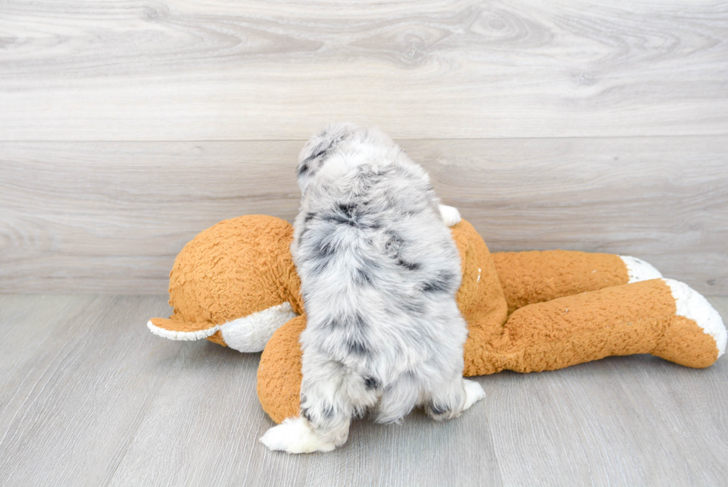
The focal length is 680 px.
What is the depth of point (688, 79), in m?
0.72
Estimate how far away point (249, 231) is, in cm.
67.9
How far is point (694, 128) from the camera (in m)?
0.74
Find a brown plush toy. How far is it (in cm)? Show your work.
Pixel: (490, 300)
Edge pixels: (169, 295), (722, 322)
Size in the image = √((722 − 169)² + (322 − 295)²) = 554 px
Physical size ≈ 54.0 cm
Depth = focal length × physical size / size in the image = 680 × 54.0 / 554 = 66.3 cm
